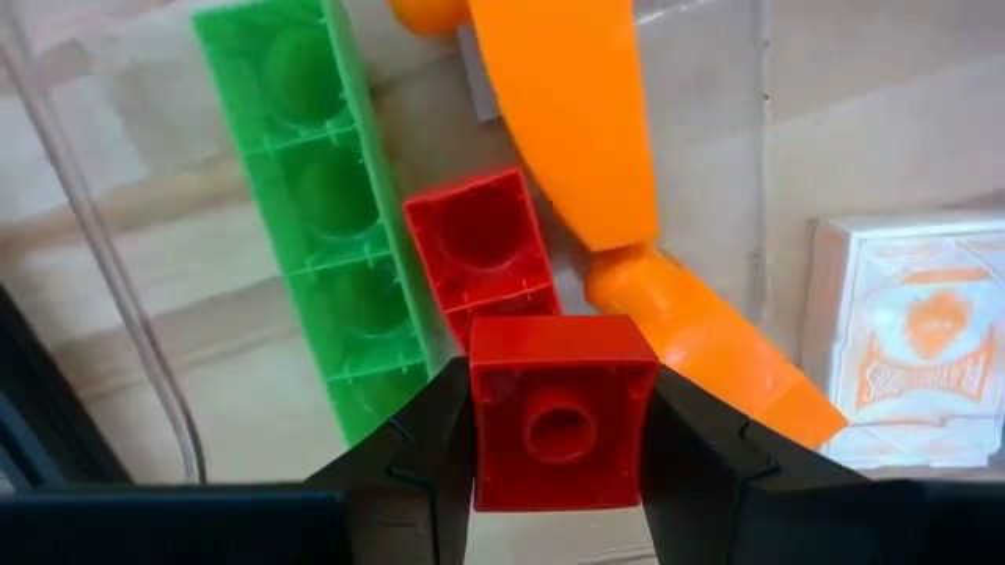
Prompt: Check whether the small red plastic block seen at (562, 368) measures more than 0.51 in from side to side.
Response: Yep

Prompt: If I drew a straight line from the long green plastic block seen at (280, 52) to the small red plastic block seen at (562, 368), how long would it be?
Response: 4.1 in

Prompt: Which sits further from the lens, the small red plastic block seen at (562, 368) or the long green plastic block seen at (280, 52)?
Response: The long green plastic block

